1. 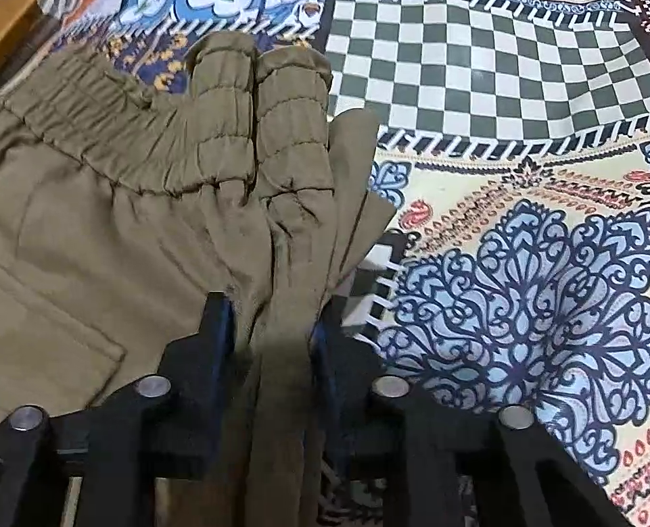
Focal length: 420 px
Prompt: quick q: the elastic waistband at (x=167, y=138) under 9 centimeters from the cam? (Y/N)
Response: N

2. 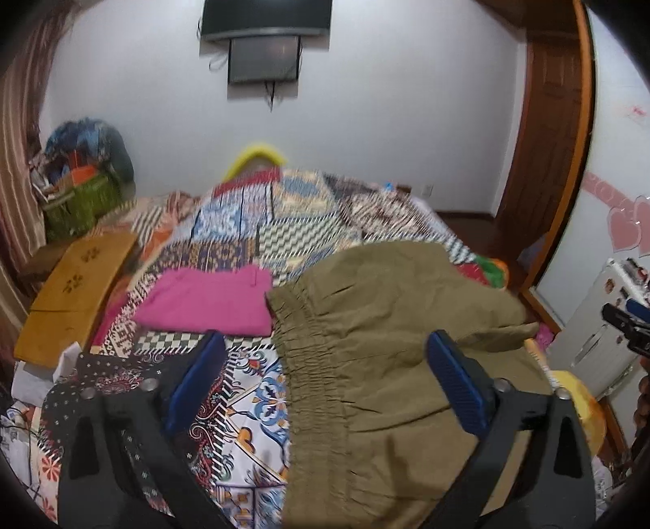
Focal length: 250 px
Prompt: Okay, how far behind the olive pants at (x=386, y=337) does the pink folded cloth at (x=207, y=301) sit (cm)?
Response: 8.9 centimeters

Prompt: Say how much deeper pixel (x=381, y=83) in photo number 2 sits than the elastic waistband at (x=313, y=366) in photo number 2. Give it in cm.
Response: 99.9 centimeters

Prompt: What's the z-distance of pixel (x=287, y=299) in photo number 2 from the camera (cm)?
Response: 35.6 centimeters

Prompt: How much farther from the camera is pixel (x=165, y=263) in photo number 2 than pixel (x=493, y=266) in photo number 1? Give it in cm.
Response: 34.2 centimeters

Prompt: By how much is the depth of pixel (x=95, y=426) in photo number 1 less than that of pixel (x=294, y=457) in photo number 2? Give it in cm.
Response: 9.9 centimeters

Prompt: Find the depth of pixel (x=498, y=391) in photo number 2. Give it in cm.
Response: 6.2 centimeters

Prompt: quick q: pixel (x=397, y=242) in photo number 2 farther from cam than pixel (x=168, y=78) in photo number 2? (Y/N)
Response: N

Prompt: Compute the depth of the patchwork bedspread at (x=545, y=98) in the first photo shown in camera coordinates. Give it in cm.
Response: 20.4 centimeters

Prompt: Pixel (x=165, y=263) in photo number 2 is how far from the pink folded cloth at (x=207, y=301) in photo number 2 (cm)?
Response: 21.8 centimeters

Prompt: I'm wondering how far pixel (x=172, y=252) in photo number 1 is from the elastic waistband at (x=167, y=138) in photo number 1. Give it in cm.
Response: 4.4 centimeters

